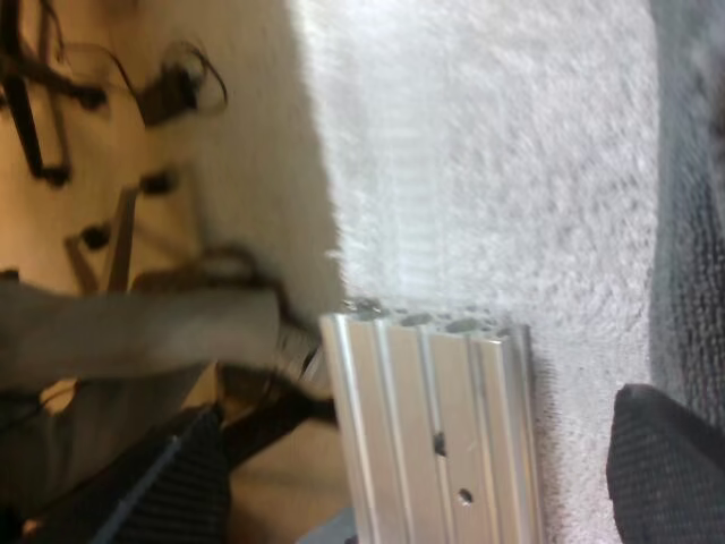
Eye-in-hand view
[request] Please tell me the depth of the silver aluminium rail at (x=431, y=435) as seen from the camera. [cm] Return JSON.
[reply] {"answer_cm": 24.2}
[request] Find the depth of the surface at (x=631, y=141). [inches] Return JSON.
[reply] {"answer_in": 6.7}
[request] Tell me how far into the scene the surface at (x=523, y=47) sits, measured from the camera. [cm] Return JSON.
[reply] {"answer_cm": 17.7}
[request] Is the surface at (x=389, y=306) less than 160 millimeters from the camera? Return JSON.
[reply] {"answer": false}
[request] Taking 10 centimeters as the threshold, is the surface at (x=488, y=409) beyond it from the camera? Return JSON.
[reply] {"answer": true}
